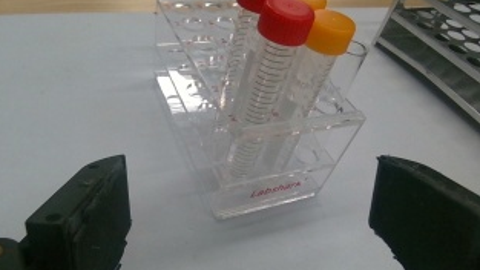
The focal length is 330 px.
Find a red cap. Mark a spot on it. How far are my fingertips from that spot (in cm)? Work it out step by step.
Where the fingertips would meet: pixel (244, 192), depth ≈ 11.4 cm
Red cap: pixel (287, 17), depth ≈ 12.4 cm
Forward = object depth − fingertip depth = 12.4 − 11.4 = 1.0 cm
Right of the fingertips ≈ 1.7 cm
Down from the fingertips ≈ -6.5 cm
Distance = √(forward² + right² + down²) = √(1.0² + 1.7² + (-6.5)²) = 6.8 cm
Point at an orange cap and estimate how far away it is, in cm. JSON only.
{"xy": [332, 31], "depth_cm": 13.7}
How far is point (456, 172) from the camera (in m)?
0.275
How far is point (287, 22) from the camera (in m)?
0.125
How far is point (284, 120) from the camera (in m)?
0.172
